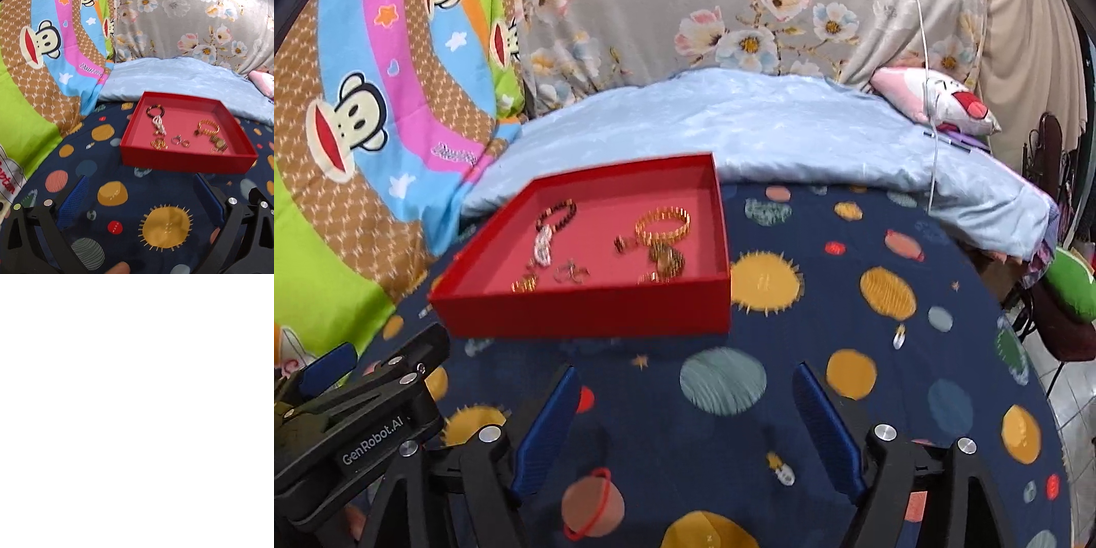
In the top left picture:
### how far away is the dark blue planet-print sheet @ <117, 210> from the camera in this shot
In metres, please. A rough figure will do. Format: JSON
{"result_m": 0.15}

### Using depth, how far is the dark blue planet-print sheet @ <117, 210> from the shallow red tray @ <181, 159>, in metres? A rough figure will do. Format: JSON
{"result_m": 0.12}

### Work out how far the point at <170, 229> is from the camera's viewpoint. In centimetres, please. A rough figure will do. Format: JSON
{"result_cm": 13}

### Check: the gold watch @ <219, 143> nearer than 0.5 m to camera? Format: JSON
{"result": true}

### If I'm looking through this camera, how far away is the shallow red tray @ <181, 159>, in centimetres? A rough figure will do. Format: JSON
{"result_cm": 18}

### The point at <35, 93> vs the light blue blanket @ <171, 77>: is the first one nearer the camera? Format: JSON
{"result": true}

